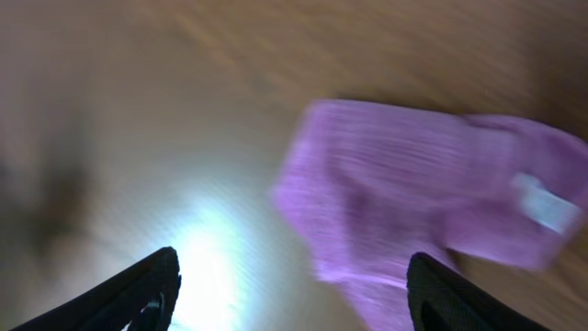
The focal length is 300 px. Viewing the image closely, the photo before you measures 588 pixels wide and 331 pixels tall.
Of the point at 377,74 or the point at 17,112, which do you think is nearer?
the point at 377,74

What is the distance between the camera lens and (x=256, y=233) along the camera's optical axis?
23.6 centimetres

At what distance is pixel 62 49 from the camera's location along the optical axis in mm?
278

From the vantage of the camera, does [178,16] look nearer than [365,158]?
No

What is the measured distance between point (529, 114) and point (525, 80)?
24 millimetres

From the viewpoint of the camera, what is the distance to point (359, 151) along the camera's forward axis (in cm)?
22.4

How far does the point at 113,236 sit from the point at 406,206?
244 mm

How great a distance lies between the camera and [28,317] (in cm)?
26.8

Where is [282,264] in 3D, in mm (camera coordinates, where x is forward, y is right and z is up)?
(231, -7, -78)

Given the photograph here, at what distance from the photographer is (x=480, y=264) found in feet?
0.678

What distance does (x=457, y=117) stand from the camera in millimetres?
215

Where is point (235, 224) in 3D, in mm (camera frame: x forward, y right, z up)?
(239, -45, -49)

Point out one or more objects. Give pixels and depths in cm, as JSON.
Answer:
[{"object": "small white tag", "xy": [547, 204], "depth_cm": 20.2}, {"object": "cloth", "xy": [414, 184], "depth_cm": 21.8}]

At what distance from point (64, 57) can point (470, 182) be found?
36.5cm

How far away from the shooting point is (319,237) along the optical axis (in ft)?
0.725

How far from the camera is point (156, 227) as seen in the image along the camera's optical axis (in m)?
0.251

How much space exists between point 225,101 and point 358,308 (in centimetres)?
19.1

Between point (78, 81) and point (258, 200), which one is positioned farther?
point (78, 81)
